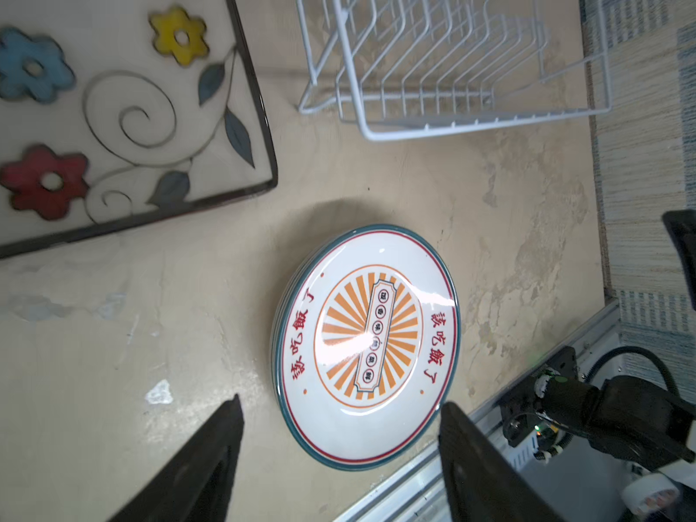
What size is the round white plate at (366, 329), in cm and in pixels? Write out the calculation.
Physical span ~ 19.8 cm
Opposite edges: (362, 228), (370, 466)
Apparent span = sqrt((370 - 362)**2 + (466 - 228)**2) = 238 px
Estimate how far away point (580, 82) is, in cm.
50.9
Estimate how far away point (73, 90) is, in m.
0.159
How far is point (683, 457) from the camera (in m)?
0.301
